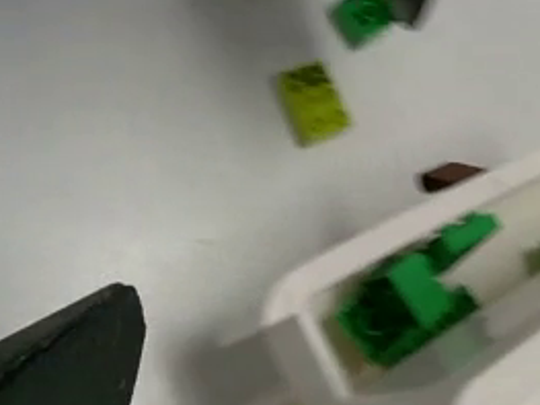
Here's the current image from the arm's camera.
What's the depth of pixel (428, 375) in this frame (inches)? 11.2 inches
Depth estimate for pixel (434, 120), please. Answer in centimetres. 56.3 centimetres
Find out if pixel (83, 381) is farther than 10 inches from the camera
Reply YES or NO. NO
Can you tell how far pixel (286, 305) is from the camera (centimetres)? 33.6 centimetres
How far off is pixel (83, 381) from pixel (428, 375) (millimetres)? 182 millimetres
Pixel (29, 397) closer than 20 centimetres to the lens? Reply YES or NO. YES
